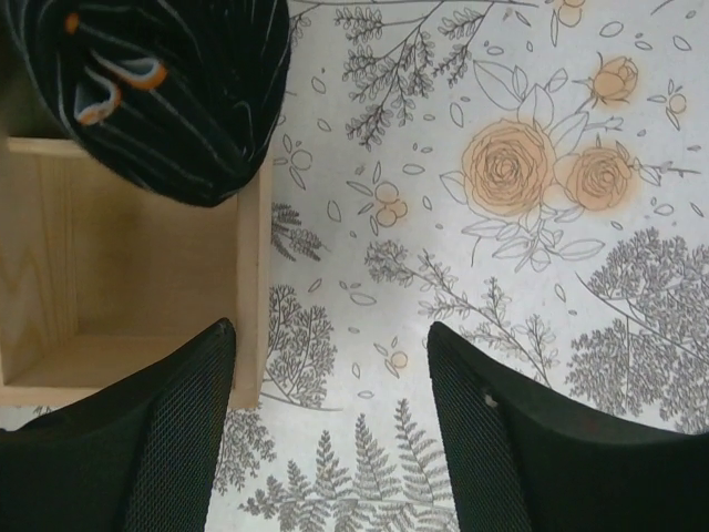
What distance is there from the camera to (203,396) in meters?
0.111

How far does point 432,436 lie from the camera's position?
8.53 inches

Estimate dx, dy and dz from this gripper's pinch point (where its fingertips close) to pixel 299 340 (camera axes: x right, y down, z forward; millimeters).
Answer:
(-17, 12, 54)

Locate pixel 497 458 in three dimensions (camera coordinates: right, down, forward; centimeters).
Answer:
(2.6, 3.5, 8.7)

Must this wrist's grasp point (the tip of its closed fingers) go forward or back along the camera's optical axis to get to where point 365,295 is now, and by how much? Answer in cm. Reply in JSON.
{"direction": "forward", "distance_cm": 5.3}

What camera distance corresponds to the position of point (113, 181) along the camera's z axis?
7.21 inches

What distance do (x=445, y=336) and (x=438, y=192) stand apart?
82mm

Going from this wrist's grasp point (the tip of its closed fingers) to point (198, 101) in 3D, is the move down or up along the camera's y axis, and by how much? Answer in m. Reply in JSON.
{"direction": "up", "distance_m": 0.058}

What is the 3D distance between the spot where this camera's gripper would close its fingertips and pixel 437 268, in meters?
0.071

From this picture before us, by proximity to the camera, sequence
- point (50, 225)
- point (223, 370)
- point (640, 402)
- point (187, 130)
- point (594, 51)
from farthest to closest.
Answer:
1. point (640, 402)
2. point (594, 51)
3. point (50, 225)
4. point (223, 370)
5. point (187, 130)

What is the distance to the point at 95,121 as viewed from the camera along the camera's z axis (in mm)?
101

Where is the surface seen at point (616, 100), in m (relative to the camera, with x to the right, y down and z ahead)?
(0.108, -0.068, 0.198)

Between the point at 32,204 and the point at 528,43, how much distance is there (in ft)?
0.636

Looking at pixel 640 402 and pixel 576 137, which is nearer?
pixel 576 137

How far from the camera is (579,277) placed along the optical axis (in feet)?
0.690

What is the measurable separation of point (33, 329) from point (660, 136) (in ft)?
0.839

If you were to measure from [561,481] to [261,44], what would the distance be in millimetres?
106

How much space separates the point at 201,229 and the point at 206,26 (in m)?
0.099

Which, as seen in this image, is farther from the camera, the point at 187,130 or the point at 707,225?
the point at 707,225

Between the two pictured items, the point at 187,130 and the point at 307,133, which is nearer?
the point at 187,130

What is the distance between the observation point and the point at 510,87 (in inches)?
7.60

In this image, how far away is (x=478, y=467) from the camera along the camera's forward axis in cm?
9.8

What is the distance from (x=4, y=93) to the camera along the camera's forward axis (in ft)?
0.451

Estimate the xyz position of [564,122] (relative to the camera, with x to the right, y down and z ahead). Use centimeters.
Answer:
(8.6, -5.9, 19.8)

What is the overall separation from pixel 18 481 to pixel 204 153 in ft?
0.264

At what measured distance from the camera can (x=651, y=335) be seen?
21.9 centimetres

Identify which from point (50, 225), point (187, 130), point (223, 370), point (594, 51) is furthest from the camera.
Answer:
point (594, 51)
